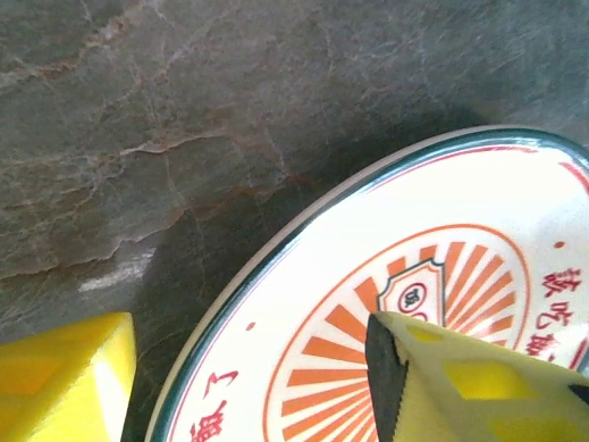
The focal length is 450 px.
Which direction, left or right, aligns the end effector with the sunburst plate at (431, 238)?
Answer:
right
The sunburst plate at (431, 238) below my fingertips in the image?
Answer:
no
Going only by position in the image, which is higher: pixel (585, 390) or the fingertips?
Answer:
the fingertips
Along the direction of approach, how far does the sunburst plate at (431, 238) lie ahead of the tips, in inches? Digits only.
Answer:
1.7
